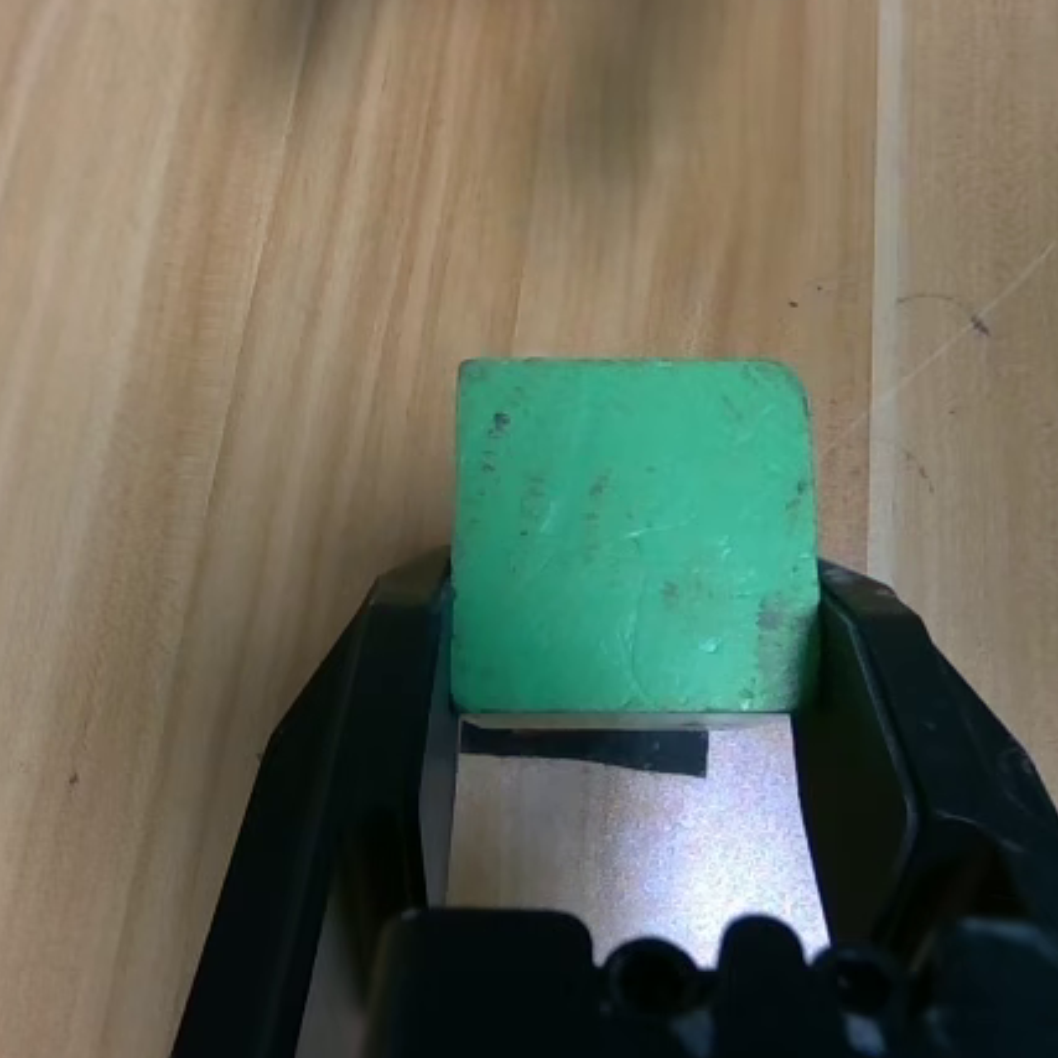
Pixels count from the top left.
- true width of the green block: 4 cm
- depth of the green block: 11 cm
